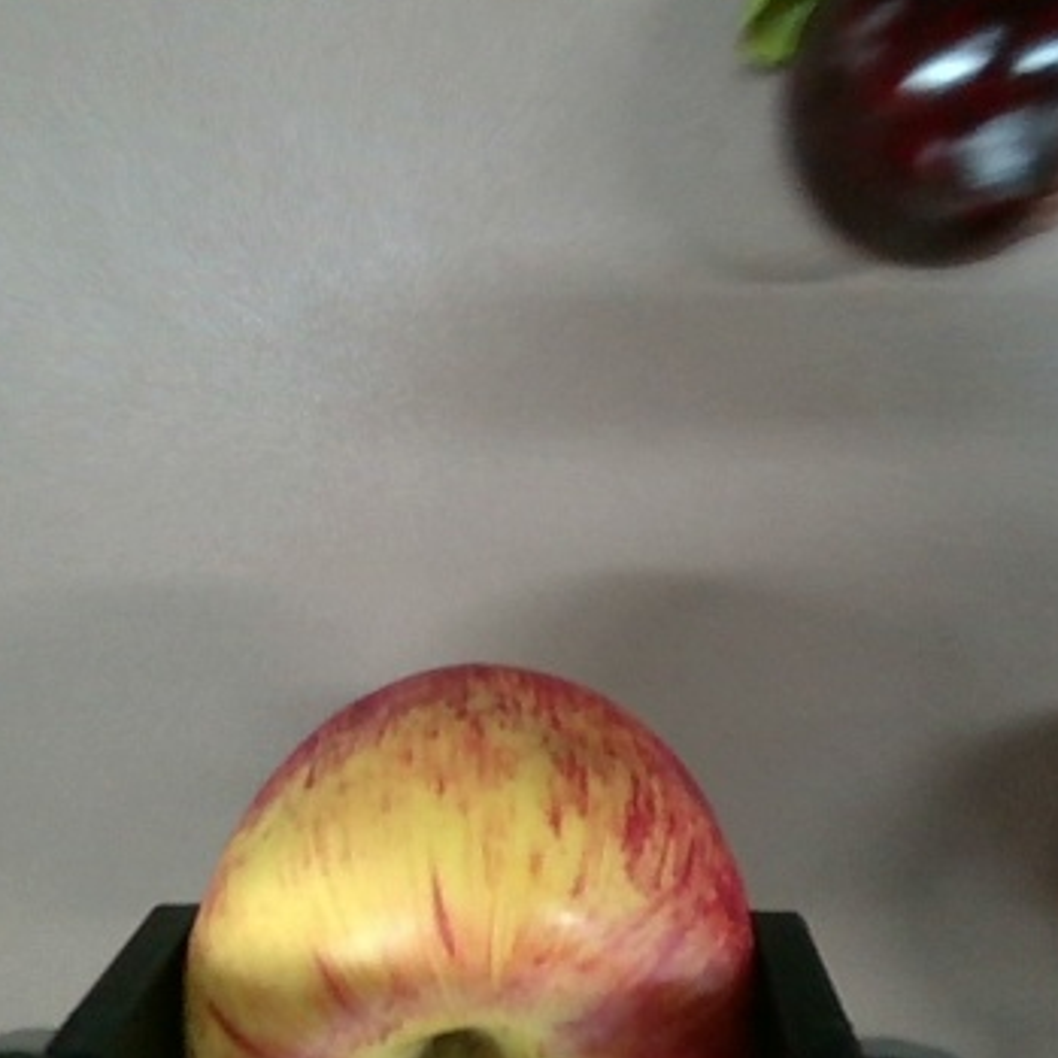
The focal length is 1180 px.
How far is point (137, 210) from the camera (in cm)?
23.8
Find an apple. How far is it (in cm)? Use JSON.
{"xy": [468, 983], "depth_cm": 12.8}
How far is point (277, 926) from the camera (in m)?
0.13
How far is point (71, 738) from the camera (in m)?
0.26
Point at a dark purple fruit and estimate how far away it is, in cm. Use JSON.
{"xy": [968, 65], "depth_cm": 18.1}
